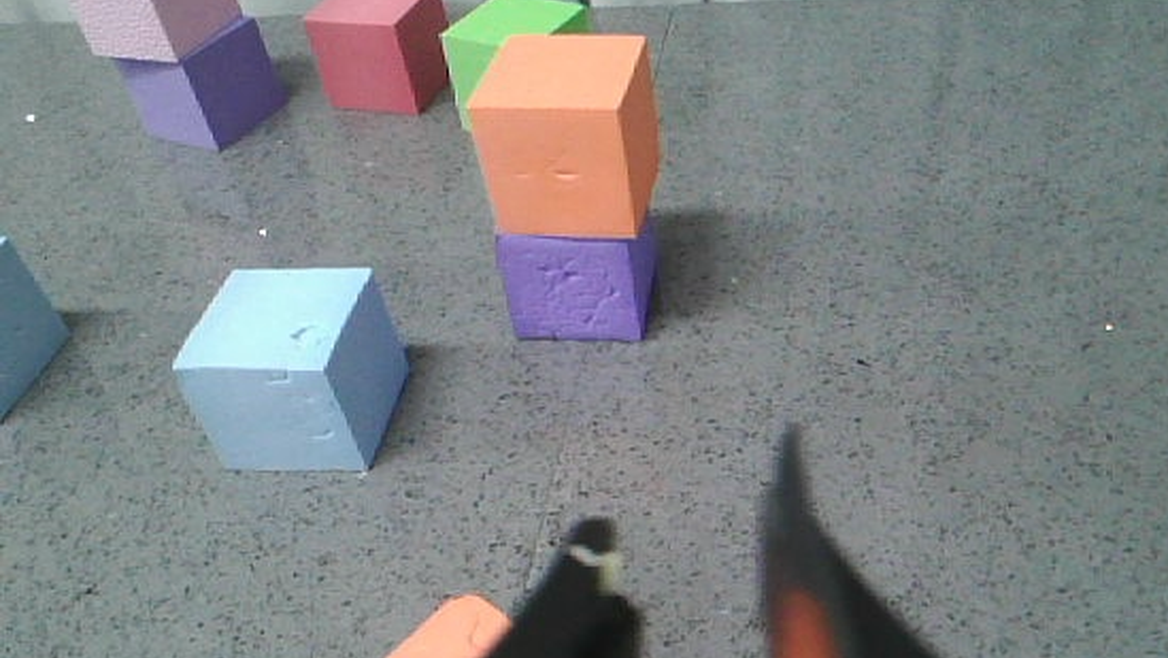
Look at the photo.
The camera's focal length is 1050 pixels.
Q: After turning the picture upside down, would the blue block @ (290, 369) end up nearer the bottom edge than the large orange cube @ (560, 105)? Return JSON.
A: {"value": "no"}
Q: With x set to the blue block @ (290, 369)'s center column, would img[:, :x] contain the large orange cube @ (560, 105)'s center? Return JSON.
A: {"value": "no"}
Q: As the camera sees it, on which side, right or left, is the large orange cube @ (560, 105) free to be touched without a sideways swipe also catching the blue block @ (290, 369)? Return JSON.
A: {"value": "right"}
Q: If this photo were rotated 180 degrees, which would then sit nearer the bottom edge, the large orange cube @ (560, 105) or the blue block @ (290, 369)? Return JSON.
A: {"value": "the large orange cube"}
